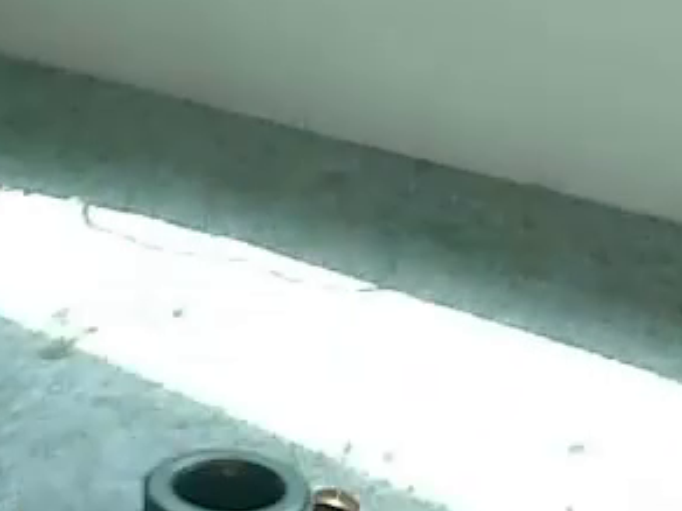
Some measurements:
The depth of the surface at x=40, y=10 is 63 cm.
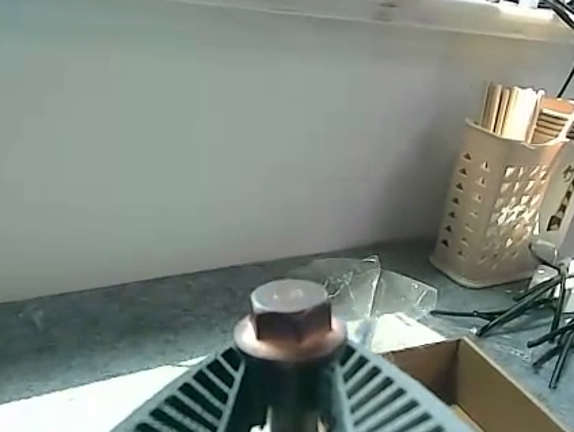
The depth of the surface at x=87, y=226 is 50 cm.
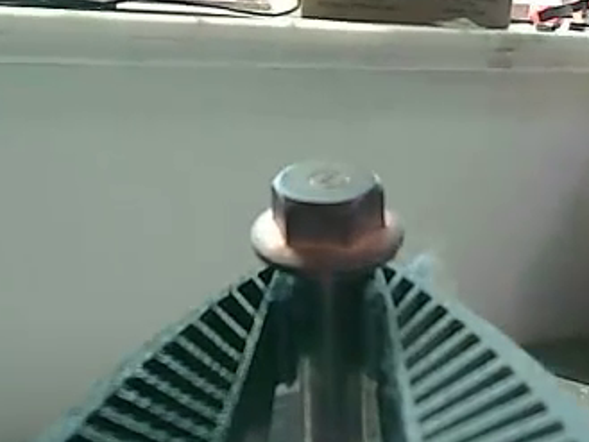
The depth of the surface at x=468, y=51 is 56 cm.
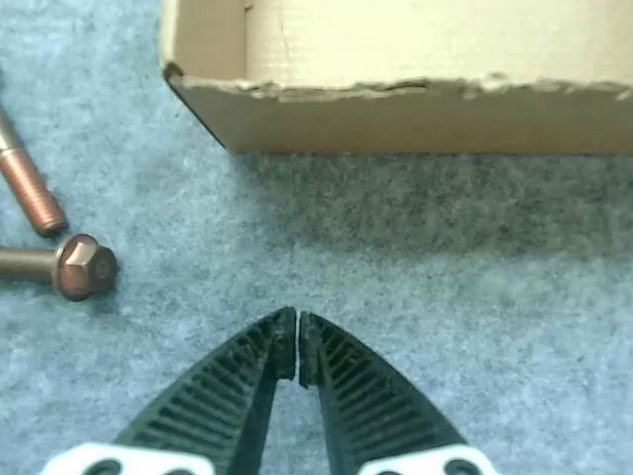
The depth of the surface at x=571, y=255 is 14 cm.
